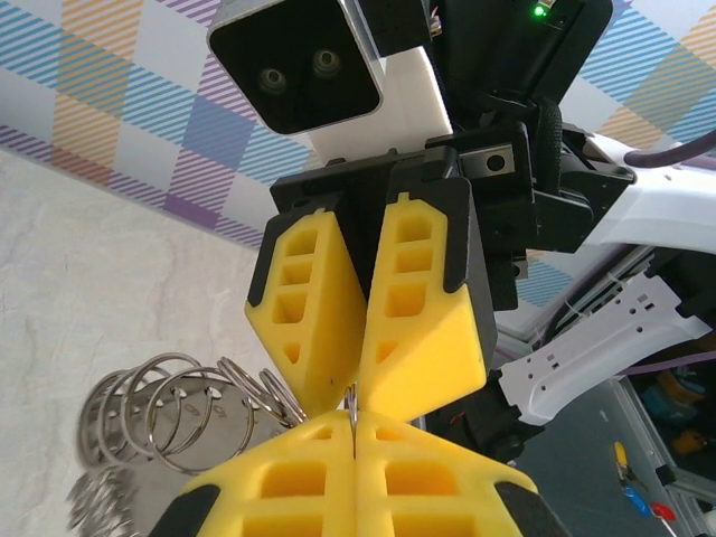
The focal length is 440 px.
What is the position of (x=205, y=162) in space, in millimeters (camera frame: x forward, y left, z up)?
(673, 225, 165)

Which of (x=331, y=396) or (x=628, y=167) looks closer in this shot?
(x=331, y=396)

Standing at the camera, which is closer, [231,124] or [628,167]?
[628,167]

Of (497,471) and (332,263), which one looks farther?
(332,263)

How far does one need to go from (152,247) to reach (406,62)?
541 mm

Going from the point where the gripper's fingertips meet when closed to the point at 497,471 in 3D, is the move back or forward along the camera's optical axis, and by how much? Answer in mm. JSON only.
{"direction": "back", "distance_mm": 27}

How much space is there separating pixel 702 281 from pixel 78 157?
0.799 metres

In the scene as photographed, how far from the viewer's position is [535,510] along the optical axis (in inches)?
2.23

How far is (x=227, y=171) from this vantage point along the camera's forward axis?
682 mm

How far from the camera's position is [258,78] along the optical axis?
134 mm

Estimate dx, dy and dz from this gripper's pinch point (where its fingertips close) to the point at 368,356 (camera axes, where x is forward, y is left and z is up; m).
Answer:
(0.011, -0.003, 0.015)

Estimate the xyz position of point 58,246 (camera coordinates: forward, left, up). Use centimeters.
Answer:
(52.3, 35.2, 2.8)

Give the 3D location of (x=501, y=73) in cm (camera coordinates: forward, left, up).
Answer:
(18.8, -6.5, 8.5)

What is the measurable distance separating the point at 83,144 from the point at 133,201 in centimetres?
10.8

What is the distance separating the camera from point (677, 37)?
0.553 metres

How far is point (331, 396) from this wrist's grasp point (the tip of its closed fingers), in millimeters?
27

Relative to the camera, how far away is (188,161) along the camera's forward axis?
67.2 centimetres

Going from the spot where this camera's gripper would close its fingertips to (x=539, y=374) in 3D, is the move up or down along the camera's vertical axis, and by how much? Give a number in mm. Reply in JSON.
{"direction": "down", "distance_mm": 79}

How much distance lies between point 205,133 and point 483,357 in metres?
0.625

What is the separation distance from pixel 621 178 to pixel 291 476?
24.5 cm

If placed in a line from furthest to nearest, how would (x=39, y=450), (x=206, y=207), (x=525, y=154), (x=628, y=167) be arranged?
(x=206, y=207) > (x=39, y=450) > (x=628, y=167) > (x=525, y=154)

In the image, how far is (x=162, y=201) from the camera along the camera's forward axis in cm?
71.8

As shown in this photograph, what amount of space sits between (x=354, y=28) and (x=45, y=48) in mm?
647

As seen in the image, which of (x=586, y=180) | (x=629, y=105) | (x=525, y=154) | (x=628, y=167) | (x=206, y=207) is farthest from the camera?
(x=206, y=207)

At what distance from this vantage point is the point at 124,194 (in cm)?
70.8

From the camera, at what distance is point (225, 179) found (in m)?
0.690

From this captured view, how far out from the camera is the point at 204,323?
546mm
